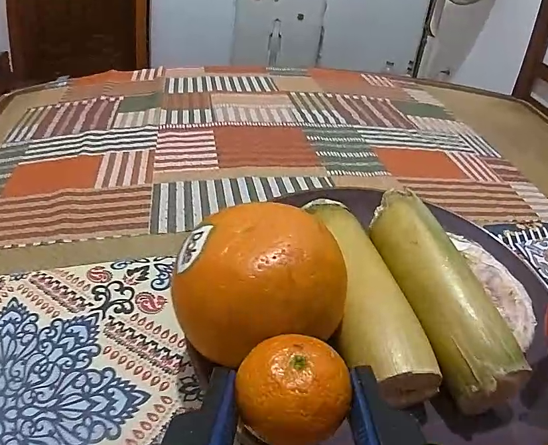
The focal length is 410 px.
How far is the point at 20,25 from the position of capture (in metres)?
1.977

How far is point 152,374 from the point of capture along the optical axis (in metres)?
0.170

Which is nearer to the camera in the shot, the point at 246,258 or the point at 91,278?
the point at 246,258

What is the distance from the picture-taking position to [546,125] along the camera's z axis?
1.242 metres

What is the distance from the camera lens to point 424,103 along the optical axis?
111.0 centimetres

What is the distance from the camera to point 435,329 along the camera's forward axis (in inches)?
5.99

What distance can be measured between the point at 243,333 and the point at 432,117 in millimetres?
1037

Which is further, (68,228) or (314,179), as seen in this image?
(314,179)

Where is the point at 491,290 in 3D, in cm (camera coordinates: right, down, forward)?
(11.1, 3.2, 18.6)

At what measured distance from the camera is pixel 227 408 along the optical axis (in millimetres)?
95

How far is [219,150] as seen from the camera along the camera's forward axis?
0.735 metres

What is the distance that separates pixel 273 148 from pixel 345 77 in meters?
0.588

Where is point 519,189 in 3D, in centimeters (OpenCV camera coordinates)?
(52.5, -8.6, 76.4)

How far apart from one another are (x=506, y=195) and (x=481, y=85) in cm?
128.9

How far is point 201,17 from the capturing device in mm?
1789

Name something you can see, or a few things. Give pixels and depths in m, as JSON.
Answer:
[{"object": "dark plate", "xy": [506, 444], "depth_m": 0.128}]

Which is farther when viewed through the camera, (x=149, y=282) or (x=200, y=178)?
(x=200, y=178)

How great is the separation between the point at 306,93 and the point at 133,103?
43.6 centimetres
